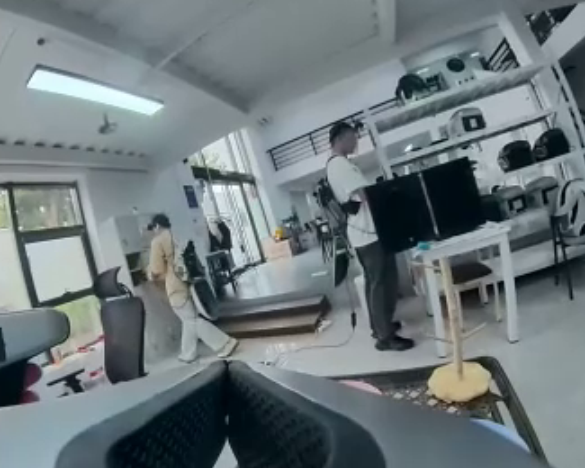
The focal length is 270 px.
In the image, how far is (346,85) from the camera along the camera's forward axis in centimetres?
642.8

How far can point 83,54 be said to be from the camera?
4.711ft

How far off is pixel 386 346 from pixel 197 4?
290.8cm

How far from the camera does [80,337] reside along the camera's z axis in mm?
2511

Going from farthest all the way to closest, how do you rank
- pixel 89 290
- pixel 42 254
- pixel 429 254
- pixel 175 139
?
pixel 175 139, pixel 89 290, pixel 42 254, pixel 429 254

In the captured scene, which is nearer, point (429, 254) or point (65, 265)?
point (429, 254)

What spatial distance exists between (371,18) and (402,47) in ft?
1.599

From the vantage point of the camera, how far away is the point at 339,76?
2.883 meters

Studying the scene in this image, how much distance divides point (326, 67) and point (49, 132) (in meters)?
3.195

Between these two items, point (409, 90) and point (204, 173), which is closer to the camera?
point (409, 90)

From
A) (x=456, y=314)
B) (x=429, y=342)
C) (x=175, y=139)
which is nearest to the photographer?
(x=456, y=314)

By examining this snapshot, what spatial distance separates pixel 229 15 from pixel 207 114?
169.3cm

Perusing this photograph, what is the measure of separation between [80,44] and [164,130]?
2.069 meters

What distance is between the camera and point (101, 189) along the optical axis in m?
2.943

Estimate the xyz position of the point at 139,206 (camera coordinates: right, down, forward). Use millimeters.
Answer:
(-2185, -409, 3477)

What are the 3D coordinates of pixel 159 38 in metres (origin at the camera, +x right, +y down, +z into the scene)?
(-0.975, -1.557, 1.673)

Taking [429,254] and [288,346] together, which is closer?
[429,254]

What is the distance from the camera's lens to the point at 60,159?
2362 millimetres

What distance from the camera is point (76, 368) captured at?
2.004m

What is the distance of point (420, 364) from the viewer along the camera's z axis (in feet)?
5.647

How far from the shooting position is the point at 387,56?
2690 mm

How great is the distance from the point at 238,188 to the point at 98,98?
13.751ft

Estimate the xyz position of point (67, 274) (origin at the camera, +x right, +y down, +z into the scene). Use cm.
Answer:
(-267.1, 51.0, 253.7)
